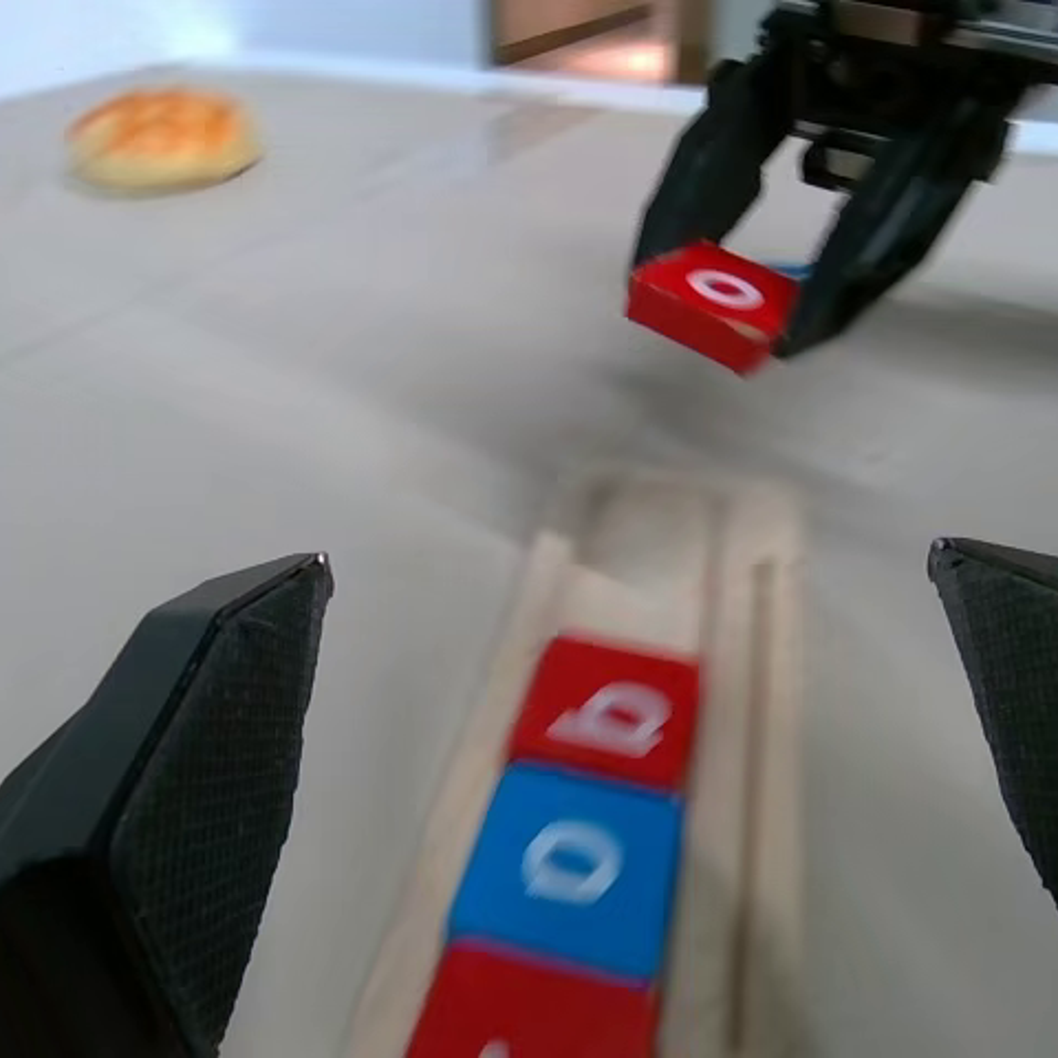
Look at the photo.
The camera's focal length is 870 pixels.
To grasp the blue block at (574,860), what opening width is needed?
I'd estimate 3.1 centimetres.

